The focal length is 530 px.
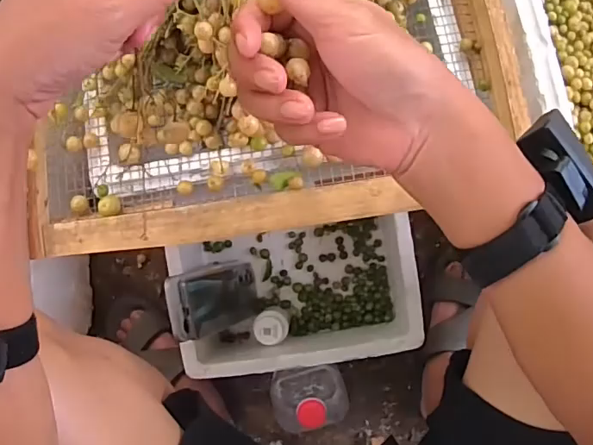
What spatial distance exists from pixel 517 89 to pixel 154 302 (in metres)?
0.56

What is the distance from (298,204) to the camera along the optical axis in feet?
1.42

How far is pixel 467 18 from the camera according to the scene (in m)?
0.47

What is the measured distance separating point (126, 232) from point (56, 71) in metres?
0.24

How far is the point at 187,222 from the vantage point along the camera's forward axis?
438 mm

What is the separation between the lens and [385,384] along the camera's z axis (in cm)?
75.9

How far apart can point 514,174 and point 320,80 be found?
11.8cm

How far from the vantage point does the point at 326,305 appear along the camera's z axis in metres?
0.74

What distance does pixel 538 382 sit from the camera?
11.55 inches

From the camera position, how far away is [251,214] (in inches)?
17.17

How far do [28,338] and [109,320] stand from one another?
20.80 inches

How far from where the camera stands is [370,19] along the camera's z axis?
0.24 m

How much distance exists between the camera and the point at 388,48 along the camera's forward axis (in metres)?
0.24

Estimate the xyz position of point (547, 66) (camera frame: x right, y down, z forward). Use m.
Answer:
(0.260, -0.151, 0.482)

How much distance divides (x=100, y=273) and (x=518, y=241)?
0.66m

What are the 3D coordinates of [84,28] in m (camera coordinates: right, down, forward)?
(-0.091, -0.082, 0.203)

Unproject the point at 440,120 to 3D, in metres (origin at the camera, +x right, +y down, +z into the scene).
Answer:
(0.073, -0.050, 0.257)
